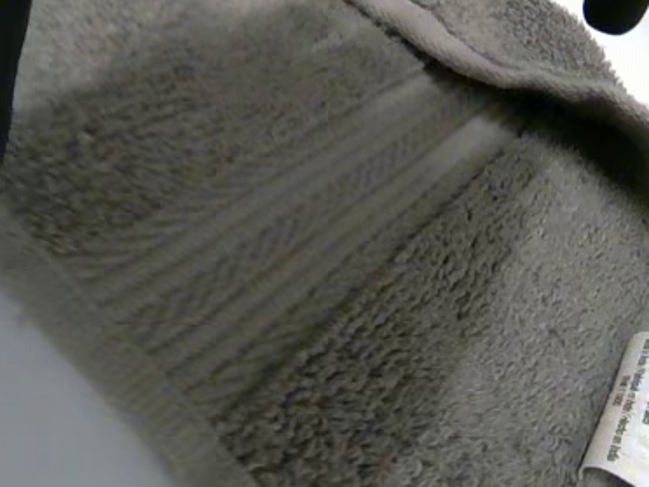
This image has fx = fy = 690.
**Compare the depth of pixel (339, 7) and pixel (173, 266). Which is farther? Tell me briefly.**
Pixel (339, 7), by depth.

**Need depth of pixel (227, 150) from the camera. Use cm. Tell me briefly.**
Depth: 14.9 centimetres.

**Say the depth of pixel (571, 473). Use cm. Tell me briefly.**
The depth is 13.1 centimetres.

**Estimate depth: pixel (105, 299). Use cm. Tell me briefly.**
I'd say 11.7 centimetres.

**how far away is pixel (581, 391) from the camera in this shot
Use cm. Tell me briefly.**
Roughly 14.5 centimetres from the viewpoint.

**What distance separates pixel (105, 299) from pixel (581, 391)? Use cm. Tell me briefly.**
The distance is about 9.7 centimetres.

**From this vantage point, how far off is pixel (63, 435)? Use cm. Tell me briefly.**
Depth: 10.1 centimetres.

